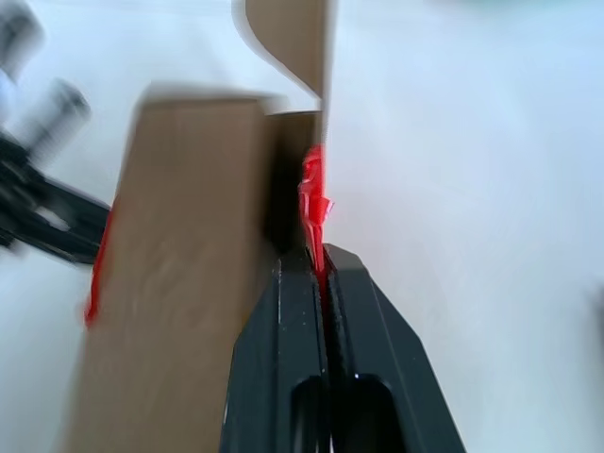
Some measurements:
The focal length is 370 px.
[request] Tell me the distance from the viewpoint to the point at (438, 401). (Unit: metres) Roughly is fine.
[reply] 0.06 metres
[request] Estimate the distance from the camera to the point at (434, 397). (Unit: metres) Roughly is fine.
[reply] 0.06 metres
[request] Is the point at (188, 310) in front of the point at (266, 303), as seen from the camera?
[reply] no
